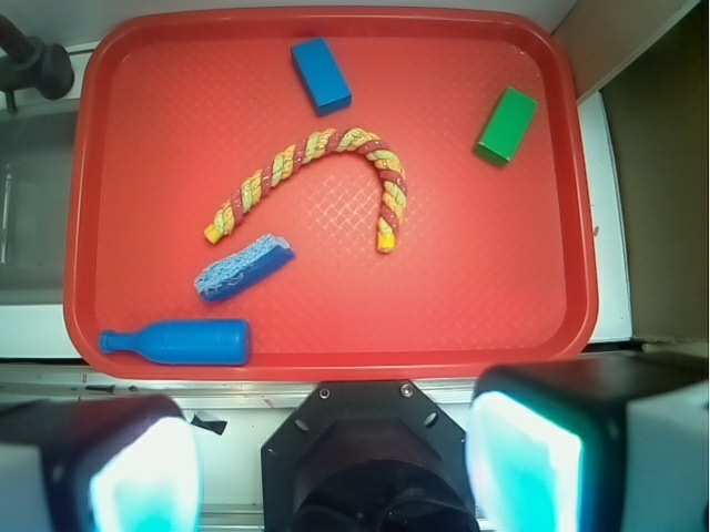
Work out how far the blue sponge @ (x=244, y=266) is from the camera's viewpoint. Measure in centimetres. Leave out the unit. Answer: 25.7
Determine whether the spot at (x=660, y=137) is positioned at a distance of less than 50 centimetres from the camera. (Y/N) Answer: Y
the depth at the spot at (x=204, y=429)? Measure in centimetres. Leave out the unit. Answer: 27.4
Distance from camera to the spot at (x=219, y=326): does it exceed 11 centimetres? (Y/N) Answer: Y
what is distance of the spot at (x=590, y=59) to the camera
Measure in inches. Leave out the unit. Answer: 10.9
